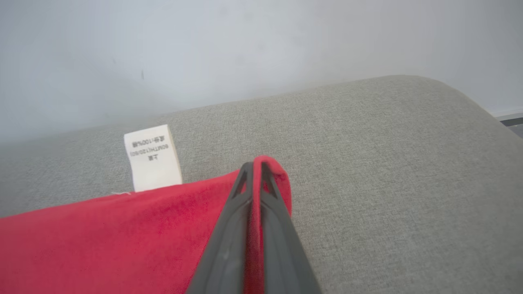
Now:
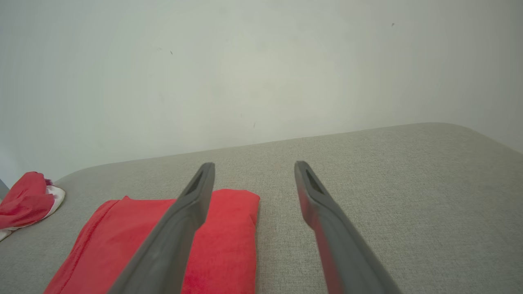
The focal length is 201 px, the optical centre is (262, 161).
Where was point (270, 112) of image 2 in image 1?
[158, 55]
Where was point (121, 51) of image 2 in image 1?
out of view
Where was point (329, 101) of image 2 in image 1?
[255, 33]
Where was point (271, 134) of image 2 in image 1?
[171, 93]
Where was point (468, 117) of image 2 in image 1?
[444, 58]
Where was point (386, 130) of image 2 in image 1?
[342, 97]
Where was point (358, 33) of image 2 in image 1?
out of view
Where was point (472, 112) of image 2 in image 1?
[451, 51]
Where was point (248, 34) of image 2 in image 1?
out of view
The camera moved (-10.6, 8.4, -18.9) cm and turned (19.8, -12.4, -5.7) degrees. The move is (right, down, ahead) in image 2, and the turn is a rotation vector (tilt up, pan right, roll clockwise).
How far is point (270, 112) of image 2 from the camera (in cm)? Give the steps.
Same point in image 1: (158, 55)
Lens distortion: small
With the camera's turn undone = (158, 55) rotated by (-19.8, 12.4, 5.7) degrees = (222, 131)
Parallax in x = 222 - 270 = -48 px
Pixels from centre = 222 - 262 = -40 px
Depth = (focal length × move right - pixels from centre × move ahead) / parallax = (201 × (-10.6) - (-40) × (-18.9)) / (-48) = (-2130.6 - 756) / (-48) = -2886.6 / (-48) = 60.1 cm
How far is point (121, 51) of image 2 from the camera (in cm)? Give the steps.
Same point in image 1: out of view, so can't triangulate
Estimated depth ≈ 56.4 cm
